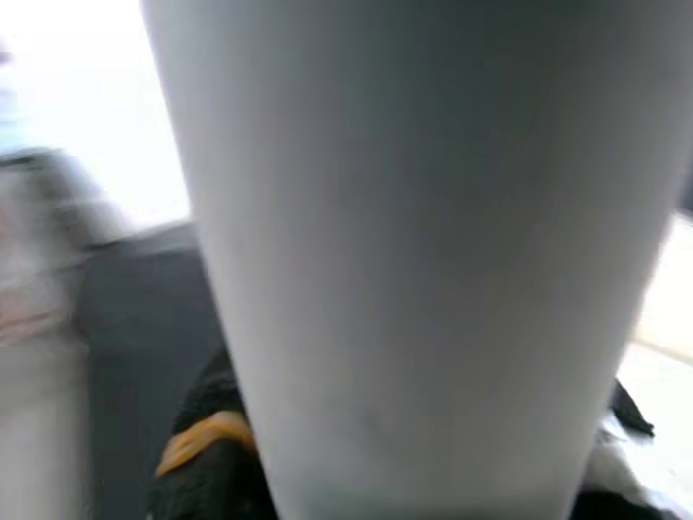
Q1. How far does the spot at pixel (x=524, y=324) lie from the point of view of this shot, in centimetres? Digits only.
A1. 4.9

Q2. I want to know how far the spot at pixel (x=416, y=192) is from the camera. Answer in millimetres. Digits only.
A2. 43

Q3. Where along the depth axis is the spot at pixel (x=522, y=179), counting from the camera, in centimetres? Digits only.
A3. 4.2

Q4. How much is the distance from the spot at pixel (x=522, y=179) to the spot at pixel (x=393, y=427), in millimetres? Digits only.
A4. 35

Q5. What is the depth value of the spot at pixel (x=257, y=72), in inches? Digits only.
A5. 1.6

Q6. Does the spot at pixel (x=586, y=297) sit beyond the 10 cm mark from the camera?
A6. no

